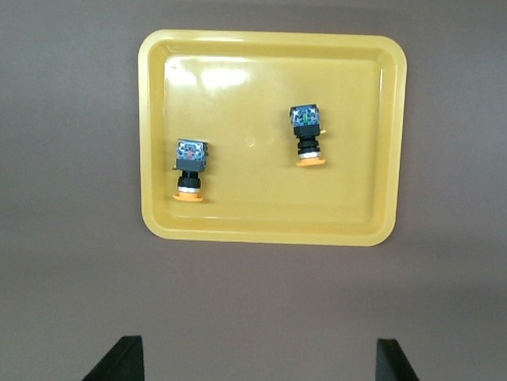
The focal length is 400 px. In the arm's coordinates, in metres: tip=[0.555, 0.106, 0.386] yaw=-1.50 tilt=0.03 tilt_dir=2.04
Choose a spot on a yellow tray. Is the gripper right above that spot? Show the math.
Yellow tray: pixel (224, 89)
Where the gripper would land: (288, 208)
Offset right in the picture ~ -0.082 m
Offset up in the picture ~ 0.161 m
Picture right, in the arm's axes = (cos(yaw), sin(yaw)) = (cos(-1.50), sin(-1.50)) = (0.071, -0.997)
Picture up, in the arm's axes = (-sin(yaw), cos(yaw)) = (0.997, 0.071)
Move = offset right * picture right + offset up * picture up = -0.082 * (0.071, -0.997) + 0.161 * (0.997, 0.071) = (0.155, 0.093) m
Target = tip + move = (0.555, 0.106) + (0.155, 0.093) = (0.710, 0.199) m
Length of the move = sqrt(0.155**2 + 0.093**2) = 0.181 m
Lined up (within 0.02 m)? 0.181 >= 0.02, so no
